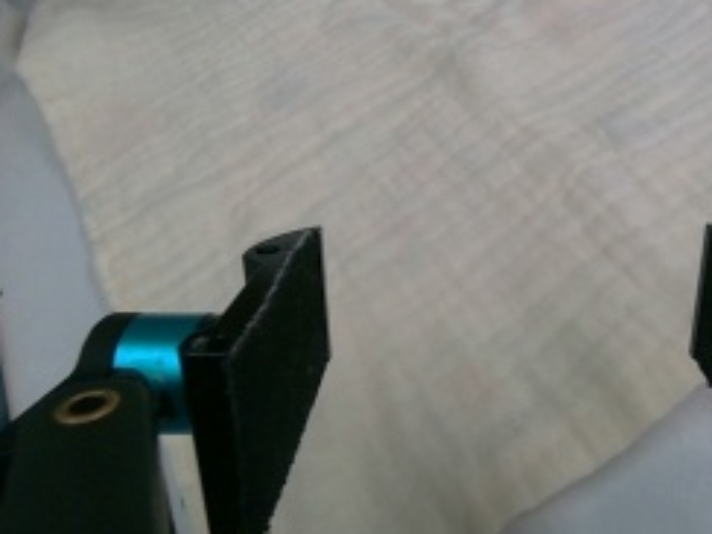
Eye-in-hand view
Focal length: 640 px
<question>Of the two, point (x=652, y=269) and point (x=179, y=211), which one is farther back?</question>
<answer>point (x=179, y=211)</answer>
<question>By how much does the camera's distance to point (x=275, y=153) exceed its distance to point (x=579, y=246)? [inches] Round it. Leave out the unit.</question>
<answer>2</answer>
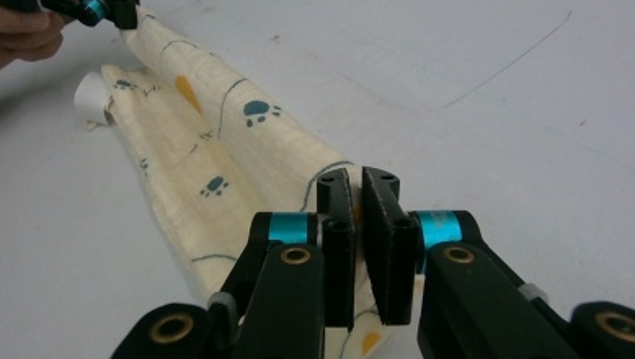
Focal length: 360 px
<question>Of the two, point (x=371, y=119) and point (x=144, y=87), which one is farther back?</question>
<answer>point (x=144, y=87)</answer>
